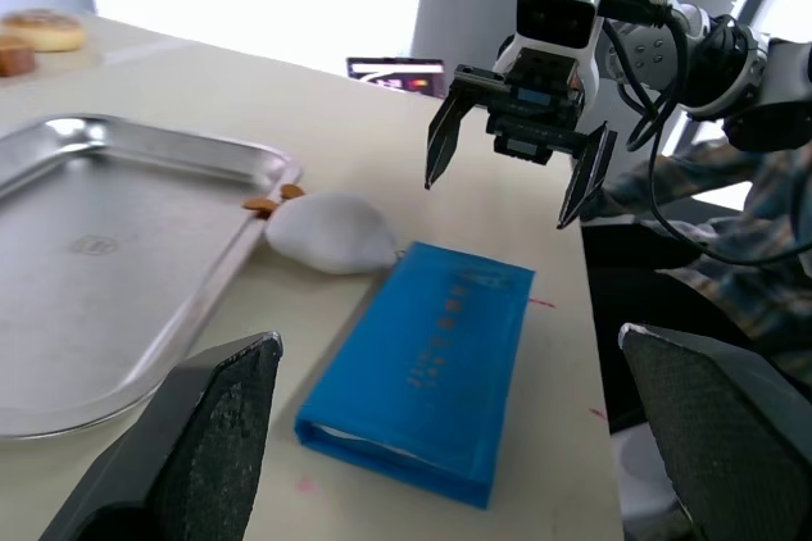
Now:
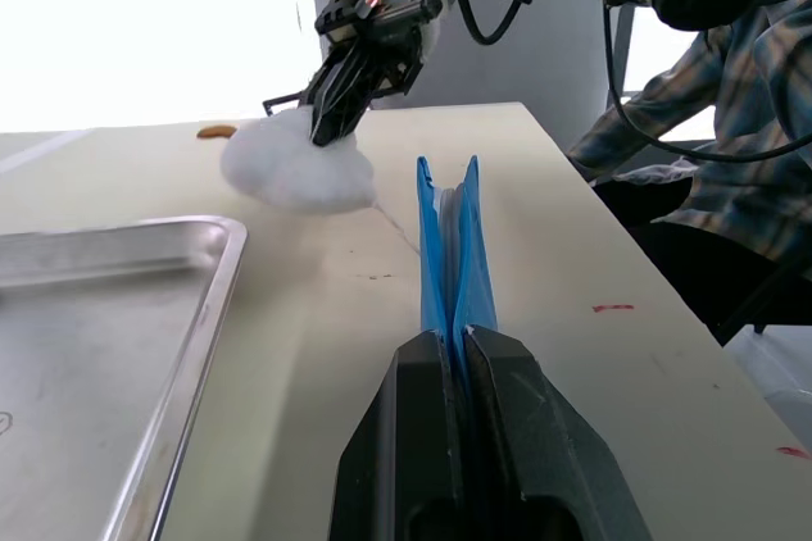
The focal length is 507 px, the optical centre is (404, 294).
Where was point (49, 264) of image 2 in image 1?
[151, 149]
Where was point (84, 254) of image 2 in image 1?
[177, 149]
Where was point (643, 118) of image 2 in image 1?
[678, 176]
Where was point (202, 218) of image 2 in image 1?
[271, 150]
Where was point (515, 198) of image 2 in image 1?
[514, 207]
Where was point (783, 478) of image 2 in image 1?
[582, 423]
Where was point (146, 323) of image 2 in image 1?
[212, 213]
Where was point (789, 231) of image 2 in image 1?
[774, 316]
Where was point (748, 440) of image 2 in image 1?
[576, 400]
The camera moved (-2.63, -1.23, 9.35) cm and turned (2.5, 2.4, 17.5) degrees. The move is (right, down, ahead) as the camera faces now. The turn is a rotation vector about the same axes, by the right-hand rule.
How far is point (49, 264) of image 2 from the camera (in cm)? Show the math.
In image 1: (151, 149)
Lens distortion: small
Corrected for the turn = (151, 149) rotated by (-2.5, -2.4, -17.5) degrees = (97, 256)
Disparity in x = 97 - 49 = 48 px
Pixels from centre = 97 - 404 = -307 px
Depth = (focal length · move right - pixels from centre · move ahead) / disparity = (507 · (-2.63) - (-307) · 9.35) / 48 = (-1333.41 - (-2870.45)) / 48 = 1537.04 / 48 = 32.0 cm
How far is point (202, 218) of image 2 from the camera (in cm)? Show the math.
In image 1: (271, 150)
Lens distortion: small
Corrected for the turn = (271, 150) rotated by (-2.5, -2.4, -17.5) degrees = (216, 221)
Disparity in x = 216 - 202 = 14 px
Pixels from centre = 216 - 404 = -188 px
Depth = (focal length · move right - pixels from centre · move ahead) / disparity = (507 · (-2.63) - (-188) · 9.35) / 14 = (-1333.41 - (-1757.8)) / 14 = 424.39 / 14 = 30.3 cm
